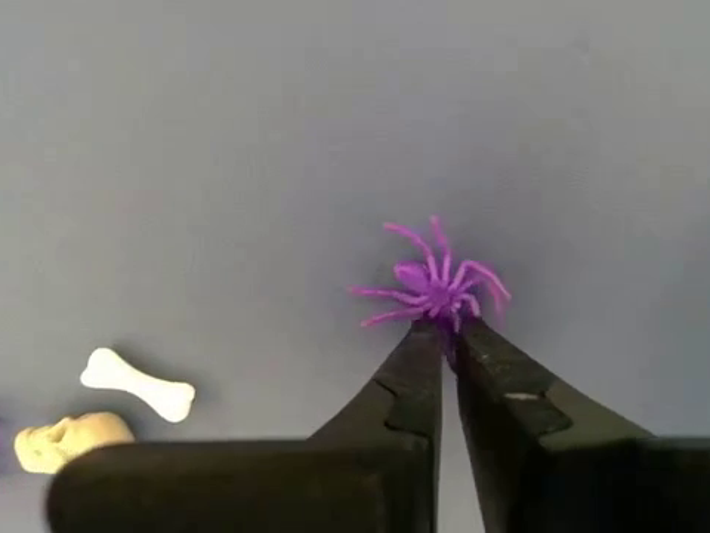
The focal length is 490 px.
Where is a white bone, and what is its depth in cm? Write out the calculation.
Position in the image: (111, 375)
Edges: (88, 363), (189, 408)
Size in pixels = sqrt((189 - 88)^2 + (408 - 363)^2) = 111 px
Real size ≈ 2.5 cm
Distance = focal length * real size / size in pixels = 490 * 2.5 / 111 = 11.0 cm
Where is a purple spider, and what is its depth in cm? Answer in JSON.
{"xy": [440, 295], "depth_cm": 10.6}
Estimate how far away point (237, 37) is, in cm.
9.4
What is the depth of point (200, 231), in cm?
10.4
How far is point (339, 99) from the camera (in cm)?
9.7
